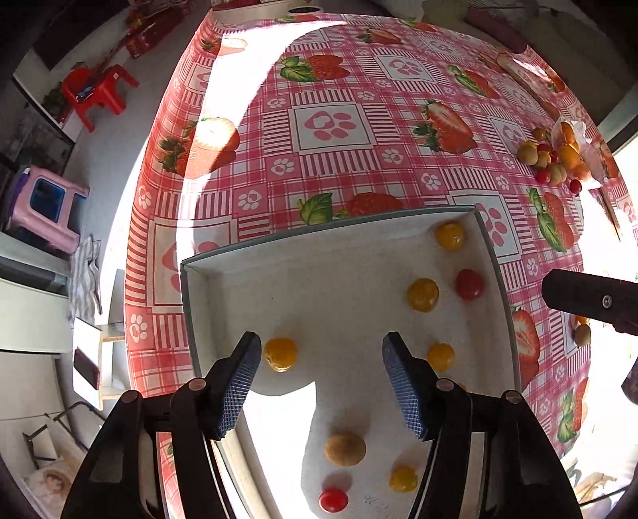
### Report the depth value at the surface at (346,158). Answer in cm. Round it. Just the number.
20

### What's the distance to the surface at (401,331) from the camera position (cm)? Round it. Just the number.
16

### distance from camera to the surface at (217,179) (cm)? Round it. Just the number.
19

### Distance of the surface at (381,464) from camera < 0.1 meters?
No

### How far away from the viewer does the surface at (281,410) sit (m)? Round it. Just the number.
0.15

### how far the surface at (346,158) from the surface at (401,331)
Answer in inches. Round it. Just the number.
6

